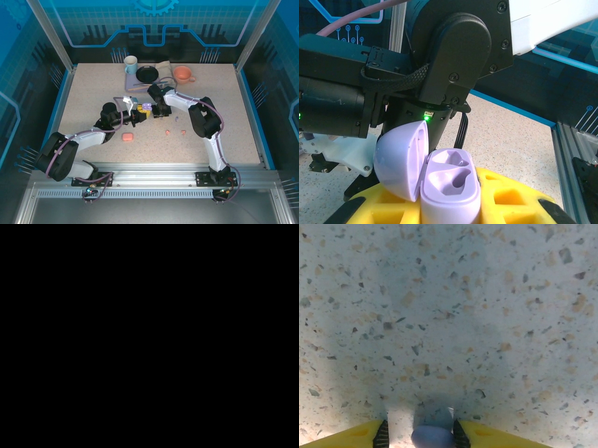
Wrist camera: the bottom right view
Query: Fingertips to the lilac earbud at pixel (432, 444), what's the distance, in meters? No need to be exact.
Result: 0.01
